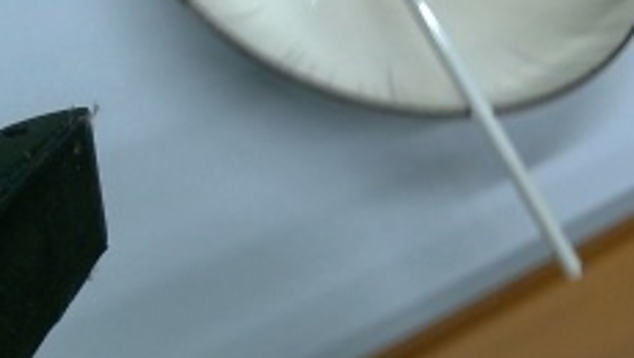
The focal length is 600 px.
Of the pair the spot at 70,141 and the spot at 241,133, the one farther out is the spot at 241,133.
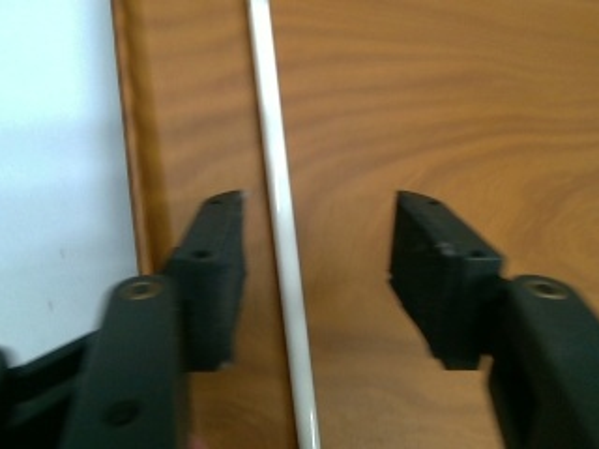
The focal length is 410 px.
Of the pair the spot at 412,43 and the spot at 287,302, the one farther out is the spot at 412,43.
